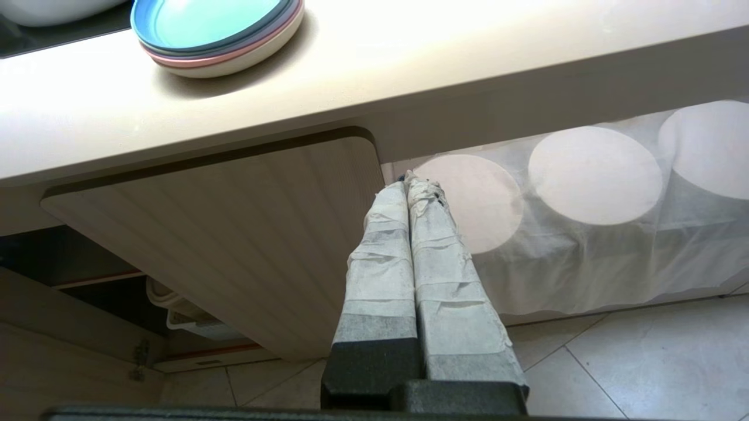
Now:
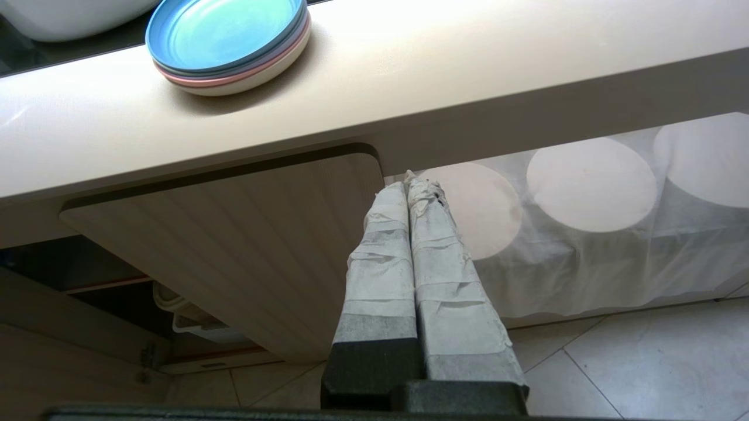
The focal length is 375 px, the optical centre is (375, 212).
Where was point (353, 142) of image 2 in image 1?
[348, 126]
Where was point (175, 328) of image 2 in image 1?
[169, 325]
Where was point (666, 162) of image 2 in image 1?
[672, 153]
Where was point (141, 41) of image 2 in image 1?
[128, 22]
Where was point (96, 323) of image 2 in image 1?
[89, 320]
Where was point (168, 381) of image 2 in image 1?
[163, 379]
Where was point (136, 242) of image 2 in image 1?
[123, 232]
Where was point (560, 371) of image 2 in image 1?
[562, 369]
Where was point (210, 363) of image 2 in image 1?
[206, 361]
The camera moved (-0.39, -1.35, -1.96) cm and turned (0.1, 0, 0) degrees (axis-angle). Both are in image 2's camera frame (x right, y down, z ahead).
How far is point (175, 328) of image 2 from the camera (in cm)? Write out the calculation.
In image 1: (169, 325)
Lens distortion: small
With the camera's turn undone = (169, 325) rotated by (-0.1, 0, 0) degrees = (169, 326)
Shift in x = 169 - 175 = -6 px, too small to triangulate
Estimated depth ≈ 97.6 cm
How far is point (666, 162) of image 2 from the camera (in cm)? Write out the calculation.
In image 1: (672, 153)
Lens distortion: small
With the camera's turn undone = (672, 153) rotated by (-0.1, 0, 0) degrees = (672, 154)
Shift in y = 154 - 162 = -8 px, too small to triangulate
Estimated depth ≈ 75.4 cm
